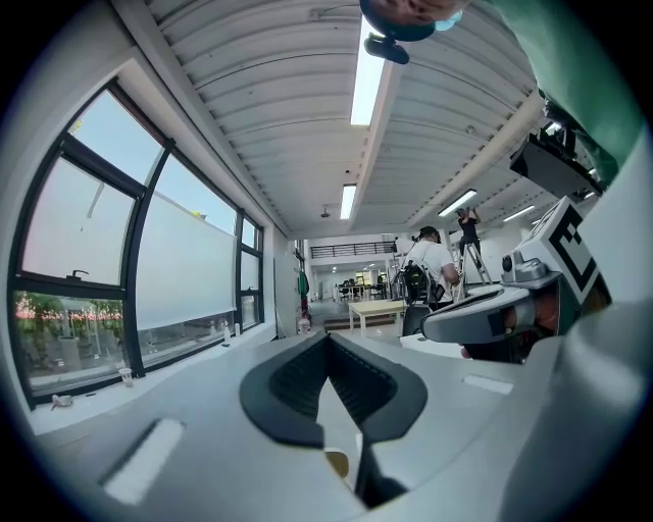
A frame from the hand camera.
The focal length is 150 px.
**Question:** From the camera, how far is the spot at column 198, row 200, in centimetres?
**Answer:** 155.6 cm

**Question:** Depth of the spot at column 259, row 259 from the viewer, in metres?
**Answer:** 3.203 m

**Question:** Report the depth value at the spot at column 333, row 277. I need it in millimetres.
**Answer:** 5382 mm

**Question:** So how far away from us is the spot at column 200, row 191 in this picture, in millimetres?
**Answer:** 1578 mm

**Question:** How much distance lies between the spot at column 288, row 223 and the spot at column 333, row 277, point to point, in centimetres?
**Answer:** 244.6 cm

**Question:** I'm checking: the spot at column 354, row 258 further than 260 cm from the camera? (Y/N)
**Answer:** Y

